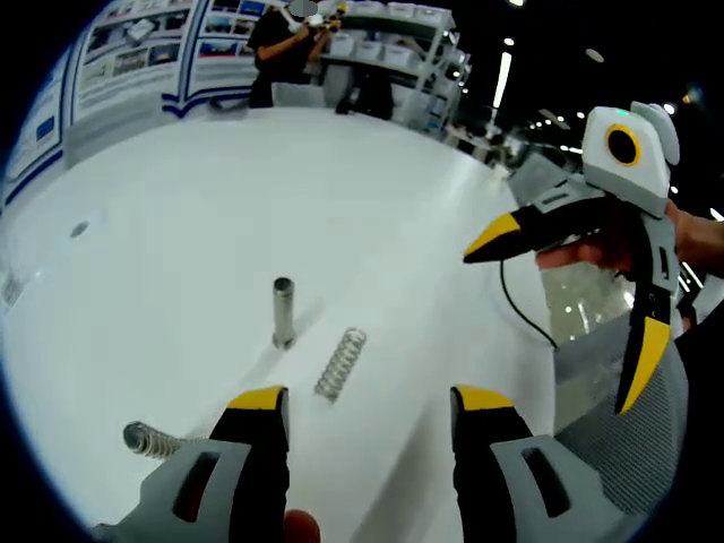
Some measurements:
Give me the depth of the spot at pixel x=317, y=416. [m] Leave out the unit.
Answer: 0.127
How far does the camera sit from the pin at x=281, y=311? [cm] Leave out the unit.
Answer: 12.7
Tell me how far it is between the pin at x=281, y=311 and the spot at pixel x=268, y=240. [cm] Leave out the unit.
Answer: 12.5
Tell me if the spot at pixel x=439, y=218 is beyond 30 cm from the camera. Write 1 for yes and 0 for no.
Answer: 1
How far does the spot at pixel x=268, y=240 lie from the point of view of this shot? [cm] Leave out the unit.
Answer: 22.7
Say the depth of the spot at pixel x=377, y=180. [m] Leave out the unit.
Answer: 0.423
